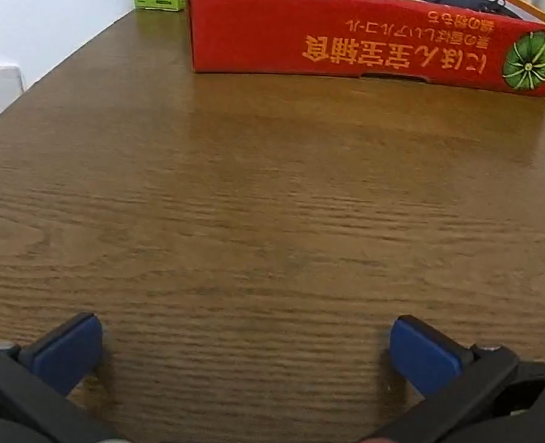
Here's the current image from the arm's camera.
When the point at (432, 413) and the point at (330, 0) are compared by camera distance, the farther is the point at (330, 0).
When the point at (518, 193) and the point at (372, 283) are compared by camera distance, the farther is the point at (518, 193).
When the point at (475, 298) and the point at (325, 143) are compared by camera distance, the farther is the point at (325, 143).
